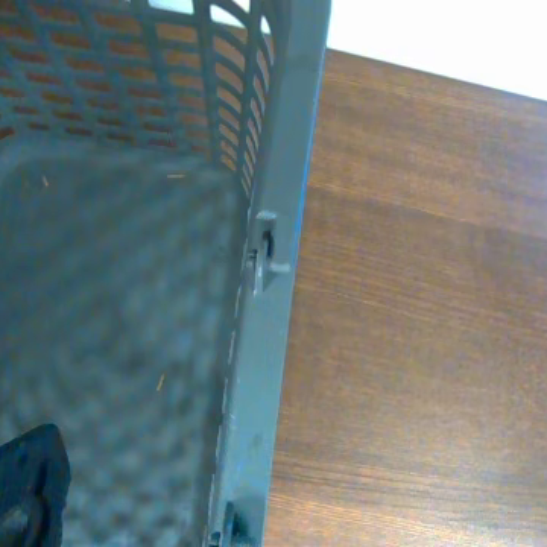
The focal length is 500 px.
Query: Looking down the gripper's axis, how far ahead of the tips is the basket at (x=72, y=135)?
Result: 14.7 in
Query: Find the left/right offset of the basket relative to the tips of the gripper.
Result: Left: 8.5 in
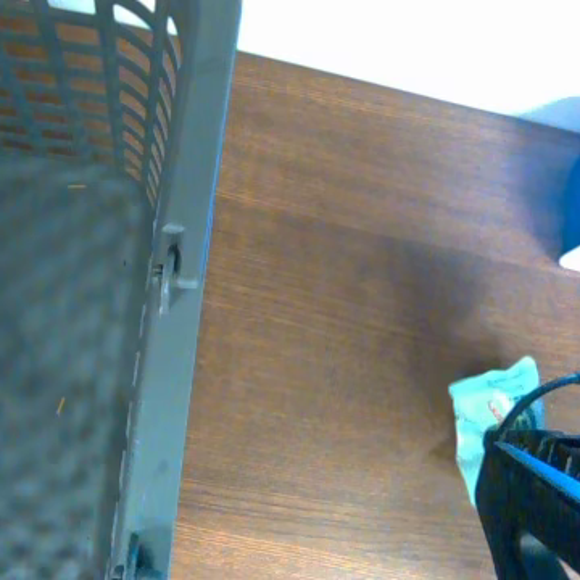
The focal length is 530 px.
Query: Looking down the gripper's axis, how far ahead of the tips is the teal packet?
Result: 11.3 in
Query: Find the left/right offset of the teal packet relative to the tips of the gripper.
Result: Right: 8.7 in
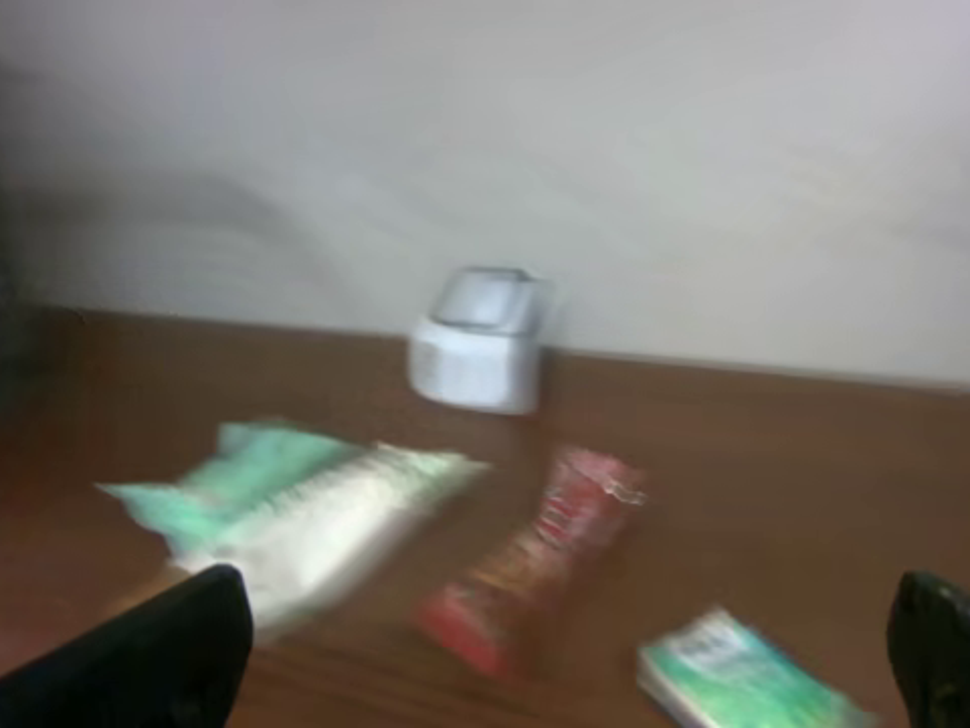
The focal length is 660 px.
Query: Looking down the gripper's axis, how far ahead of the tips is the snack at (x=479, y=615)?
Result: 6.8 in
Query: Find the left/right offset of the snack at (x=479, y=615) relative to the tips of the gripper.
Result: Left: 1.7 in
